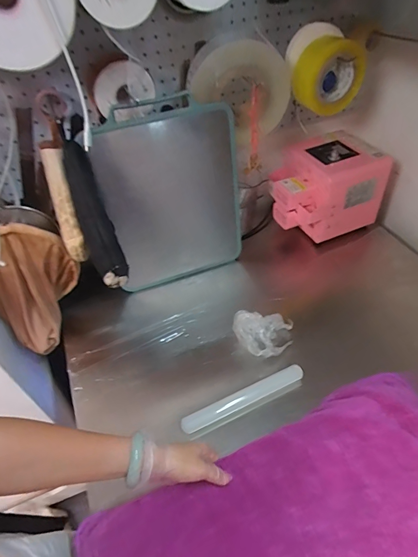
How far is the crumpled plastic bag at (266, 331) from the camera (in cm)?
68.0
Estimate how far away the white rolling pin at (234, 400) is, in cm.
60.6
